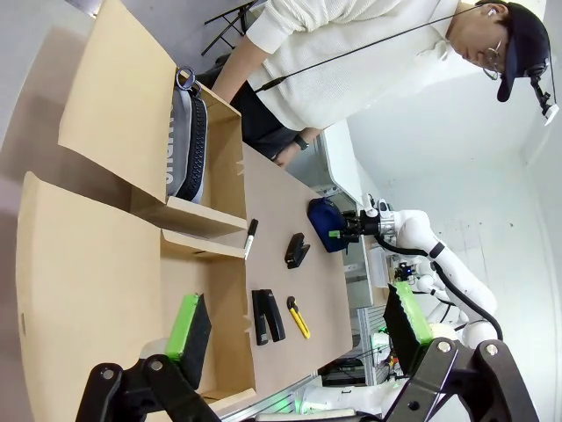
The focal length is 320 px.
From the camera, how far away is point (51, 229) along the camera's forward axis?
0.702 ft

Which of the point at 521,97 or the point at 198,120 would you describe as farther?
the point at 521,97

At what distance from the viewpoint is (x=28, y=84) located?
0.983 ft

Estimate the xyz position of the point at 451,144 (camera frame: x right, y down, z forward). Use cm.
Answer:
(163.6, -68.2, 270.5)

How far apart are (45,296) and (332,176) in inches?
53.25

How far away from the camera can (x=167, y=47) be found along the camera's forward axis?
5.382ft

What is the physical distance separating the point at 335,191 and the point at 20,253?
4.990 ft

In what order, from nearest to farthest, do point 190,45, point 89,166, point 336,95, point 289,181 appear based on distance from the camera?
1. point 89,166
2. point 336,95
3. point 289,181
4. point 190,45

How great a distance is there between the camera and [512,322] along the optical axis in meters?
2.442

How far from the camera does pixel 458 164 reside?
2.986 meters

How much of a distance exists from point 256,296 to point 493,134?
2.952 m

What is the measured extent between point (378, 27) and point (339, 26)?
95 millimetres

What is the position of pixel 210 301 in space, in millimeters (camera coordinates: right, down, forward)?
(-125, 150, 538)

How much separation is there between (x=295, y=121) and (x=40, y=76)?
0.716 m

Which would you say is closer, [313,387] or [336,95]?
[336,95]

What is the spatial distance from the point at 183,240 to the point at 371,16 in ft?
2.137

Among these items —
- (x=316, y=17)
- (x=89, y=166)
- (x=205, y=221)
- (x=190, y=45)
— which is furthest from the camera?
(x=190, y=45)

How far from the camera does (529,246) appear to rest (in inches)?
99.40

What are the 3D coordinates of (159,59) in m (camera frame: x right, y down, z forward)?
(-0.174, -0.223, 0.394)

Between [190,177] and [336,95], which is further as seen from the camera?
[336,95]

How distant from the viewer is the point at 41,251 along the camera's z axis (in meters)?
0.200

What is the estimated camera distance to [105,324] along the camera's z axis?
0.252 m

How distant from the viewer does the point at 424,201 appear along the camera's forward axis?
10.545ft
